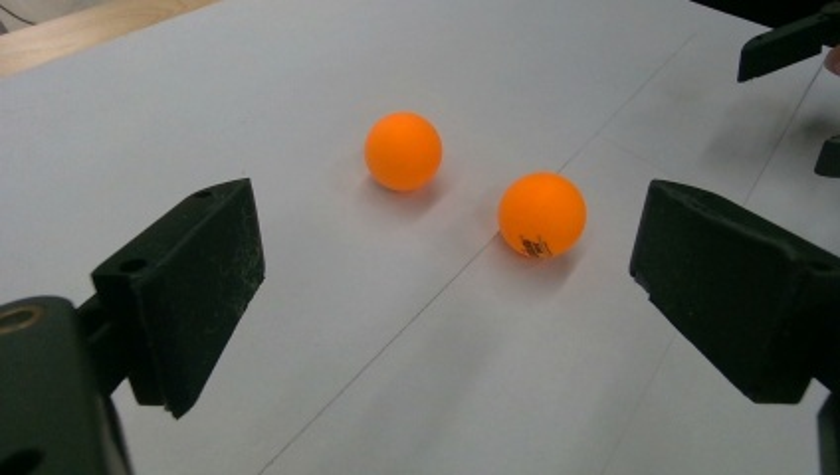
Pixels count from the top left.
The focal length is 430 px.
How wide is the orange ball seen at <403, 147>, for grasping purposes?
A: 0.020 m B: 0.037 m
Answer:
B
